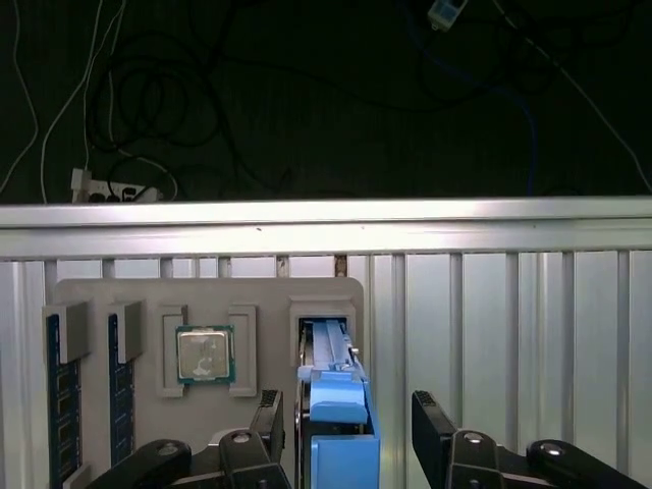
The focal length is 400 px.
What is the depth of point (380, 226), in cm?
27.8
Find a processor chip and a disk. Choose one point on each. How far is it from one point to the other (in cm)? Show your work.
Processor chip: at (206, 355), depth ≈ 25.6 cm
Disk: at (336, 438), depth ≈ 12.0 cm
Difference in the image plane ≈ 8.0 cm
Depth difference = 25.6 - 12.0 = 13.6 cm
Total distance = √(difference in the image plane² + depth difference²) = √(8.0² + 13.6²) = 15.8 cm
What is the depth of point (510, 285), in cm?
27.9
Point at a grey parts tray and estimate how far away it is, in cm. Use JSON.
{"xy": [204, 300], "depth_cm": 26.7}
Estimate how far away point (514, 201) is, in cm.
27.7
